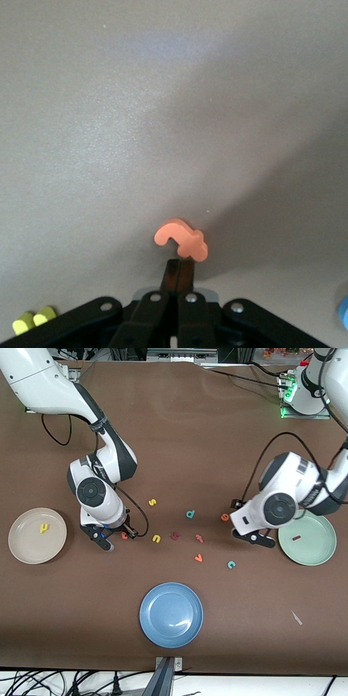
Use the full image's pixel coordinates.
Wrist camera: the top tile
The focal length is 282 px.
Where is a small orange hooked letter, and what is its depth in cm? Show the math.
Position in the image: (181, 241)
Endpoints: (160, 227), (208, 252)
Apparent span = √((208 − 160)² + (252 − 227)²) = 54 px
Real span ≈ 3.0 cm
Distance from the camera = focal length × real span / apparent span = 282 × 3.0 / 54 = 15.7 cm
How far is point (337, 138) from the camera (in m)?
0.147
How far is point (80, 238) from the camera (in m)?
0.165
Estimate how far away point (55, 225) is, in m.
0.164
